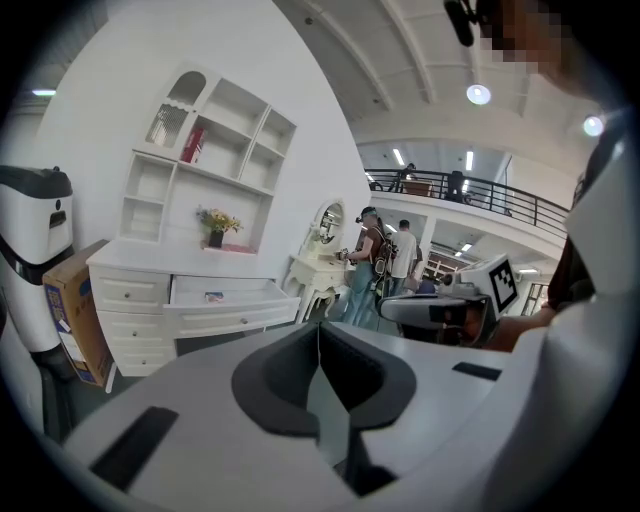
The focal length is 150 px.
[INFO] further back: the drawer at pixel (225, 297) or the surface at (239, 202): the surface at (239, 202)
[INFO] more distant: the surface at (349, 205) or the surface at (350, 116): the surface at (350, 116)
